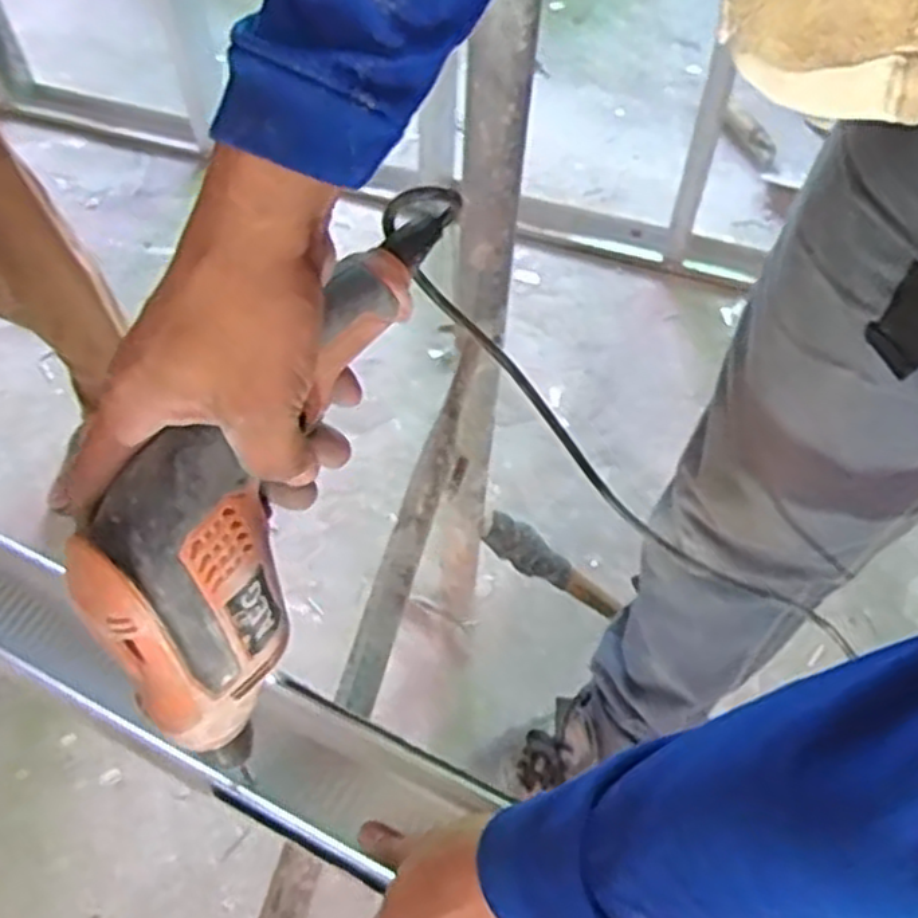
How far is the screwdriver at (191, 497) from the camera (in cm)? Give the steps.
Edges: (423, 186), (198, 752)
Real span across the line of sight ≈ 26.2 cm
Span in pixels = √((423 - 198)² + (752 - 186)²) = 609 px
Focal length ≈ 930 px
Depth = focal length · real span / span in pixels = 930 · 26.2 / 609 = 40.0 cm
